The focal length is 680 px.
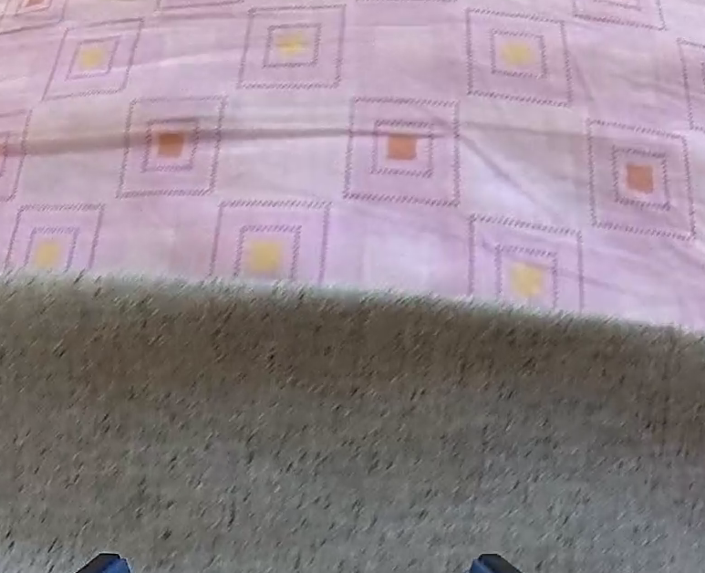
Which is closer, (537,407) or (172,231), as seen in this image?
(537,407)

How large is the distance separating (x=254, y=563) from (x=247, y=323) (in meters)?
0.07

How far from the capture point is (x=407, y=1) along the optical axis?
23.6 cm

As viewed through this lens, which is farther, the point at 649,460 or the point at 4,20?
the point at 4,20

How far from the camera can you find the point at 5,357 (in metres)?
0.21

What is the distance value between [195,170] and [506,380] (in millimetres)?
122

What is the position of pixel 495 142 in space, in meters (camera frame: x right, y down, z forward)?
(0.047, -0.048, 0.216)

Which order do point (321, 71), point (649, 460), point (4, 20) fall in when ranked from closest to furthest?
point (649, 460)
point (321, 71)
point (4, 20)

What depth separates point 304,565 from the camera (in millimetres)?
183

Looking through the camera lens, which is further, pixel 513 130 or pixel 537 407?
pixel 513 130

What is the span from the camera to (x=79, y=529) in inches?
7.55

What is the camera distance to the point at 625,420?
185mm

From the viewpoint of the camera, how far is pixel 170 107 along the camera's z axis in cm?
23.2

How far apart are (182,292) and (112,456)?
2.21 inches

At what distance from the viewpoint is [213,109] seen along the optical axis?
0.23 metres

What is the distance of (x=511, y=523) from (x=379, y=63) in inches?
6.15

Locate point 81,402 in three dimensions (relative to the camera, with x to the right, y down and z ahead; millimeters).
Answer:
(-87, 35, 202)

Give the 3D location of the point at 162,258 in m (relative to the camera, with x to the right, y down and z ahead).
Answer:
(-0.061, -0.010, 0.215)

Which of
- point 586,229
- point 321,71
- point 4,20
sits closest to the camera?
point 586,229

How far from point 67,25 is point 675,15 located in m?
0.24

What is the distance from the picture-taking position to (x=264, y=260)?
21.0 cm

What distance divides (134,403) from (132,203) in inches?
2.76

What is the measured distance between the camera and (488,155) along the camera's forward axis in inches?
8.45
